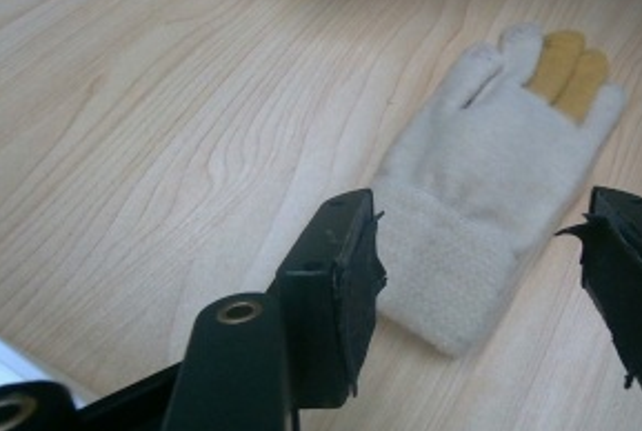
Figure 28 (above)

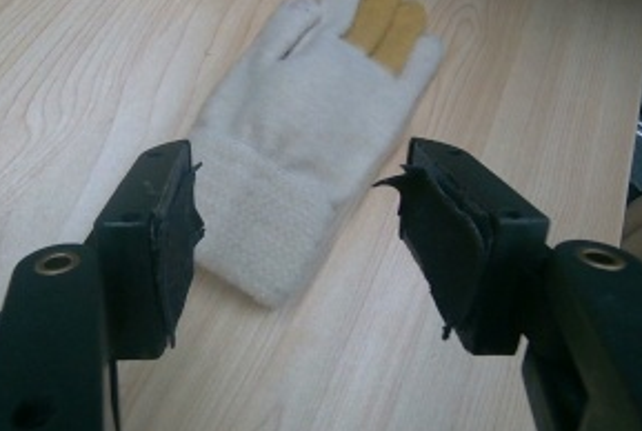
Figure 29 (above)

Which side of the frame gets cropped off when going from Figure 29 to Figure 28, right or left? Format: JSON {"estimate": "right"}
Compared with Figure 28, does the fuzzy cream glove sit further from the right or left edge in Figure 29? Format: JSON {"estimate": "right"}
